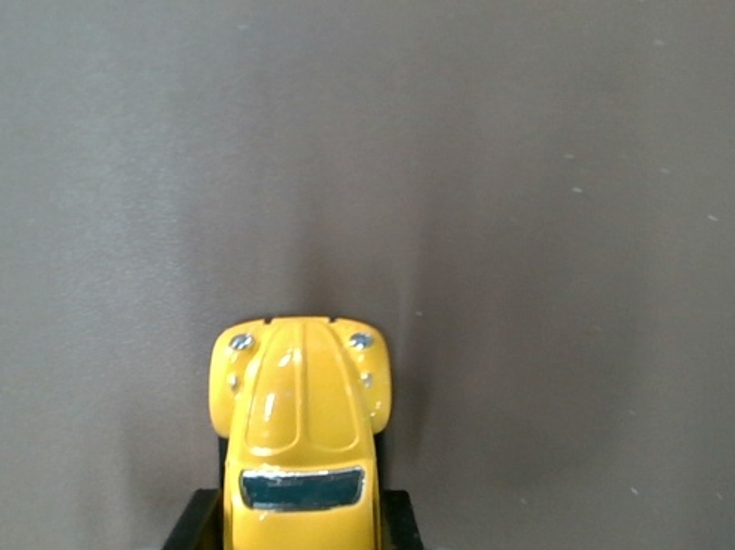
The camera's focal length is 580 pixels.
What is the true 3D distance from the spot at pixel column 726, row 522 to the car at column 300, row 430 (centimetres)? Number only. 14.4
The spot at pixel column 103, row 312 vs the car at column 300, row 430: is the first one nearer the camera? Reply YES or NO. NO
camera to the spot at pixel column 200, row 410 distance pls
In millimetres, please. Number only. 160
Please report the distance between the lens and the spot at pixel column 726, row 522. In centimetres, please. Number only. 18.3
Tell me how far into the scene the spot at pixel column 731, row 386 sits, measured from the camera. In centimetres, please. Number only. 18.0
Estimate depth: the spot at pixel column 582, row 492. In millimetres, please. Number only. 176
